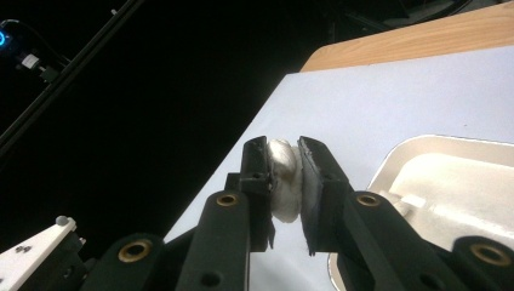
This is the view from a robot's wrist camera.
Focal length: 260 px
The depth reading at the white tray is 20.3 cm.
